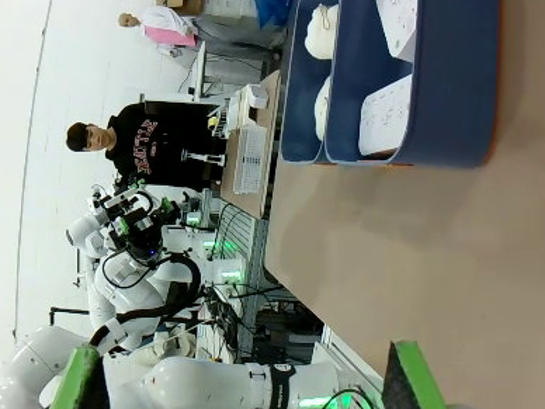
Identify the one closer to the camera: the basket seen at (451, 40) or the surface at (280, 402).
basket seen at (451, 40)
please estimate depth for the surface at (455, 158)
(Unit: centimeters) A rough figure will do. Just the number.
43
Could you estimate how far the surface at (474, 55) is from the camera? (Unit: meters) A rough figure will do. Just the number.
0.41
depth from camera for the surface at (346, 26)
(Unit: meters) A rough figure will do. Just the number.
0.57
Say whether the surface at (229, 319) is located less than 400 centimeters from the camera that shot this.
yes
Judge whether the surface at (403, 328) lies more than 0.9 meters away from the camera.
no
